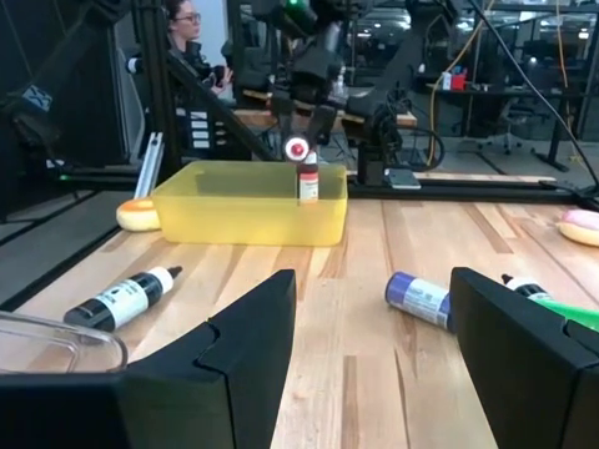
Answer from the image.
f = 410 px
Is the pixel column number of the pink-frosted donut higher than that of the image's centre column? Answer: yes
If this photo were flipped top to bottom, which half would the pink-frosted donut appear in, right or left? Answer: right
